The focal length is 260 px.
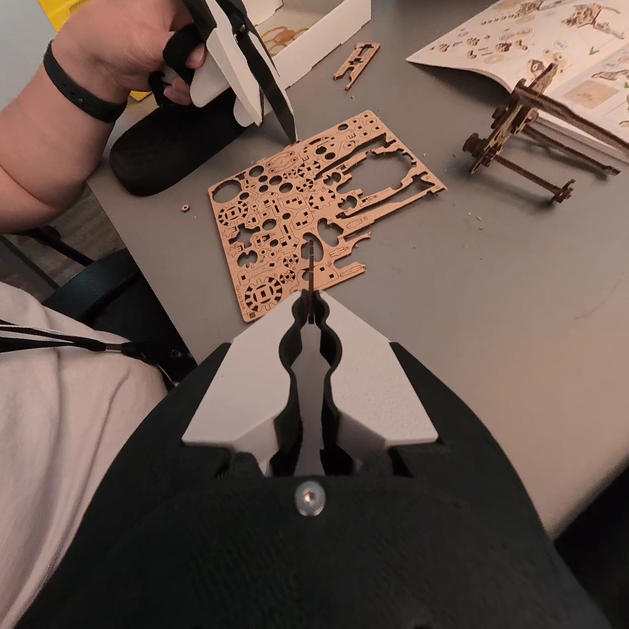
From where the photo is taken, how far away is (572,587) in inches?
1.70

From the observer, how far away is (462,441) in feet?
0.209

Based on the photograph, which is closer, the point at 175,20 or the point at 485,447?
the point at 485,447

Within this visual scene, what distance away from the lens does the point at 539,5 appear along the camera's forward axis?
25.9cm

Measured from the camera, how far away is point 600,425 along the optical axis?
0.435 ft

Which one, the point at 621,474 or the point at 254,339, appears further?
the point at 621,474

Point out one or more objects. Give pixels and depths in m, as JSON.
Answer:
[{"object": "open instruction booklet", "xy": [544, 50], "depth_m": 0.224}, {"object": "white box", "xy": [306, 41], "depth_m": 0.304}, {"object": "partly built wooden model", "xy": [501, 136], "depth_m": 0.191}]

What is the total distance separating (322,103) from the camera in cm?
29.4

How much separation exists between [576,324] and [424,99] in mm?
245

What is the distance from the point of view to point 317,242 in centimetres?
21.9

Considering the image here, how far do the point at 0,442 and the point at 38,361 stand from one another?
7.5cm

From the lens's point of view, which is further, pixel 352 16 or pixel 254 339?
pixel 352 16

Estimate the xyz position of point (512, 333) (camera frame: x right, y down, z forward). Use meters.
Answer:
(0.119, 0.011, 0.158)

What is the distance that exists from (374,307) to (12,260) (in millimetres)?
1579

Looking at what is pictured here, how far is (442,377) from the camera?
0.517ft

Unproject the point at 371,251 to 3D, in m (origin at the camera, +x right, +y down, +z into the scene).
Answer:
(0.044, -0.049, 0.204)

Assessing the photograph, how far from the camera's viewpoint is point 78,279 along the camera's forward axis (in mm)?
428

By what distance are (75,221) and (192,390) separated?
86.18 inches
